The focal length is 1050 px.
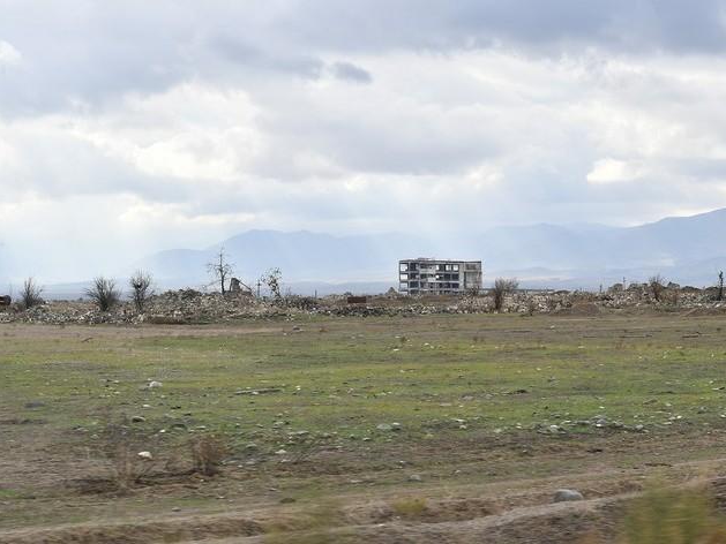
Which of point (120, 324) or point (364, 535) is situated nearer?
point (364, 535)

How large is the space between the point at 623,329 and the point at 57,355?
2603 cm

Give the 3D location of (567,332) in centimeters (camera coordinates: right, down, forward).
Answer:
(894, 265, 4566)

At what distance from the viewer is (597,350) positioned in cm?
3306

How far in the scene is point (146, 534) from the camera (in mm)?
9857

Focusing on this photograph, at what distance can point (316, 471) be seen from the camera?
13301mm

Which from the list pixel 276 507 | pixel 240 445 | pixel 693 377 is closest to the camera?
pixel 276 507

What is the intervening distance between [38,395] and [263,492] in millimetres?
10808

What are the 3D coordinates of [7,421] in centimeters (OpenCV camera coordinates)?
(-582, 245, 1752)

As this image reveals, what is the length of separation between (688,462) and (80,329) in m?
49.0

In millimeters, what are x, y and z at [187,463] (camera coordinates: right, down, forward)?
(-2221, 2437, 13450)

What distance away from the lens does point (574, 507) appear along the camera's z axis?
1023cm

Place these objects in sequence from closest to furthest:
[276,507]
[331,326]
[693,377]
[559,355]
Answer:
[276,507], [693,377], [559,355], [331,326]

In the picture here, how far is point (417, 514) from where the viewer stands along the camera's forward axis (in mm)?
10509

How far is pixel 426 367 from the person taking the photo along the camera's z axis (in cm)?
2786

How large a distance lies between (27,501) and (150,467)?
1.63 metres

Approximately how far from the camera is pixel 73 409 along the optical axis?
1889cm

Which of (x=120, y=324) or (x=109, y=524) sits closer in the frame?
(x=109, y=524)

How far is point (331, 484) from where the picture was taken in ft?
40.9

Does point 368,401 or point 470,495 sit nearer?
point 470,495

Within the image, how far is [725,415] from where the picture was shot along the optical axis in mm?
17555

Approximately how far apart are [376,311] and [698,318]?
2252 centimetres

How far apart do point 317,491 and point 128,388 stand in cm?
1126
